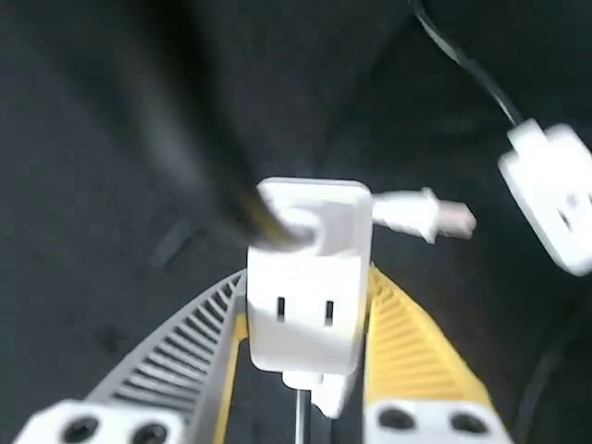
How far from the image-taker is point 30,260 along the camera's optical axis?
27.9 centimetres

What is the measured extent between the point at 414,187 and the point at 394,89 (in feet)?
0.162

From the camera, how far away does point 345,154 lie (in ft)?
0.709

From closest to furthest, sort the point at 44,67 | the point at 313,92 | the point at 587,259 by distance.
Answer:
the point at 587,259 < the point at 313,92 < the point at 44,67

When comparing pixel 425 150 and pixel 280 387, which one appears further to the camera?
pixel 280 387

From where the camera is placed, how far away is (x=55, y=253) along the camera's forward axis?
273mm

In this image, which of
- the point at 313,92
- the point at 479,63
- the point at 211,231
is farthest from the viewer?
the point at 211,231

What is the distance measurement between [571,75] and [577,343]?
0.393ft

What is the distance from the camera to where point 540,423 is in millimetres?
194

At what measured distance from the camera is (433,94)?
0.667 ft

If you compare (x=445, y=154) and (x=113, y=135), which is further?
(x=113, y=135)

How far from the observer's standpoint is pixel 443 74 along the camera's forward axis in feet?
0.661

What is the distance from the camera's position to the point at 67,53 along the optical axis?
259 mm

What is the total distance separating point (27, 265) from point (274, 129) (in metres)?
0.190

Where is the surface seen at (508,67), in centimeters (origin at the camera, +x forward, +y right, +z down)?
(19.4, 10.2, -6.9)

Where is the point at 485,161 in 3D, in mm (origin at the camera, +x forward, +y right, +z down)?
(198, 93, -26)

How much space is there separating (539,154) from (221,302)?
0.484 feet

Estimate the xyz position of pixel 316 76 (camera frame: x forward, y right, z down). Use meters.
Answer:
(0.218, 0.016, -0.073)

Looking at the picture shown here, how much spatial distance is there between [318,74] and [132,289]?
16.6 centimetres

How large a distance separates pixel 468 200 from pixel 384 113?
0.058m

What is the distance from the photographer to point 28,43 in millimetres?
268

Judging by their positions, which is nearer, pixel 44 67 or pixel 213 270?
pixel 213 270

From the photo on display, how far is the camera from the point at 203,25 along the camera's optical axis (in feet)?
0.769
